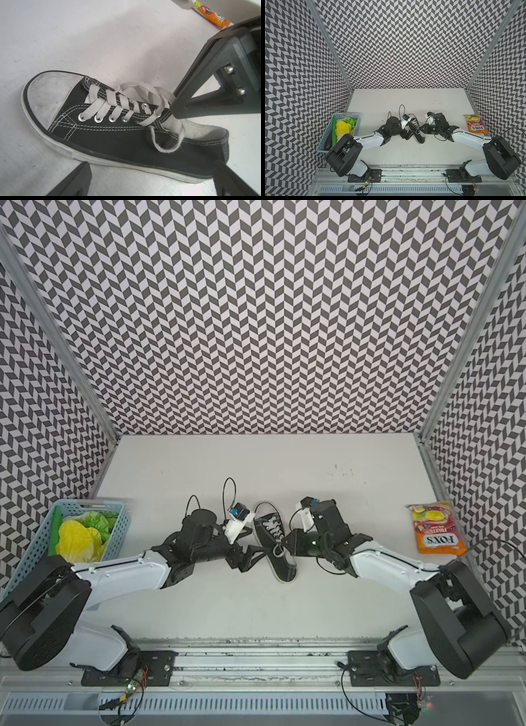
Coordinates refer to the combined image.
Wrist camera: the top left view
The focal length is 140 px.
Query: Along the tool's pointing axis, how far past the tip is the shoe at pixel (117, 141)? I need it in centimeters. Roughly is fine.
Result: about 6 centimeters
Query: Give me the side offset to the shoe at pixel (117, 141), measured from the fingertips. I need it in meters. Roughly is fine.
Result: left: 0.03 meters
